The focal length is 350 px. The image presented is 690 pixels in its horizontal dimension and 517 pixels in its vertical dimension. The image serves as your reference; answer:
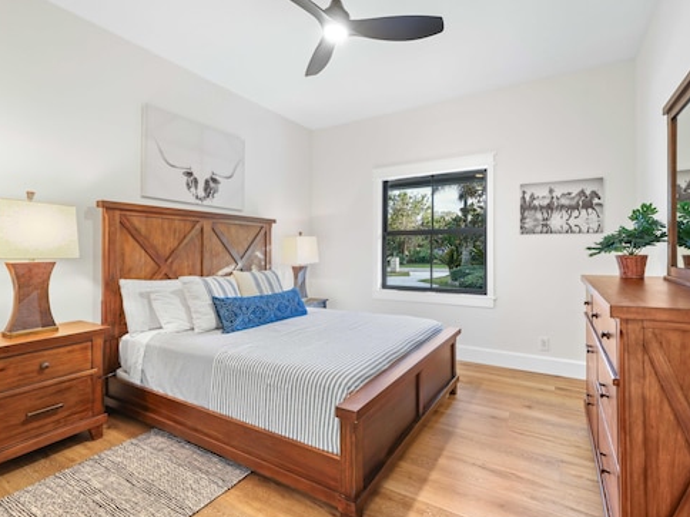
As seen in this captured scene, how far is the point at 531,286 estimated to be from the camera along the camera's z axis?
3.32m

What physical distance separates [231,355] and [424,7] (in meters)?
2.55

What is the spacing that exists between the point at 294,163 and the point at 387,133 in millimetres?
1226

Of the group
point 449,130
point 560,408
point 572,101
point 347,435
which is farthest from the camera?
point 449,130

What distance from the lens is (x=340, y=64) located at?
10.1ft

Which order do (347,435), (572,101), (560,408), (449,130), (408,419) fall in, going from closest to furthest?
1. (347,435)
2. (408,419)
3. (560,408)
4. (572,101)
5. (449,130)

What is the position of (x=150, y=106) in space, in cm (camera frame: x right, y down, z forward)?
(-158, -126, 301)

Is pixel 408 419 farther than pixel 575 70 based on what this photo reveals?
No

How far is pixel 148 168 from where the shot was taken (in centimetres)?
303

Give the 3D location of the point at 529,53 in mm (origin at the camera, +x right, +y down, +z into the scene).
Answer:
(1550, -1713, 2774)

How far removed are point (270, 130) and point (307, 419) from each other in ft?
11.1

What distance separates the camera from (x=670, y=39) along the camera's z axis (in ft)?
6.27

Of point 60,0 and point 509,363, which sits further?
point 509,363

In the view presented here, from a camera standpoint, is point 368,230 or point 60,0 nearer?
point 60,0

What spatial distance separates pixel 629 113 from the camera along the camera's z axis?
282 centimetres

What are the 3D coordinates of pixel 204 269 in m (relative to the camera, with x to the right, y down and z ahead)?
(-1.28, 0.10, 3.40)

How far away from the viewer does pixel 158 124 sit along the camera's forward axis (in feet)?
10.1

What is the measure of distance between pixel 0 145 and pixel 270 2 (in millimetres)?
1891

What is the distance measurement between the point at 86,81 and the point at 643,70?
4189 mm

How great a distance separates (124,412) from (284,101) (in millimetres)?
3201

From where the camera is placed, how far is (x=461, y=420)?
97.7 inches

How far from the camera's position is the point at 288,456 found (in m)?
1.79

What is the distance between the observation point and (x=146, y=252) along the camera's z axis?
297 cm
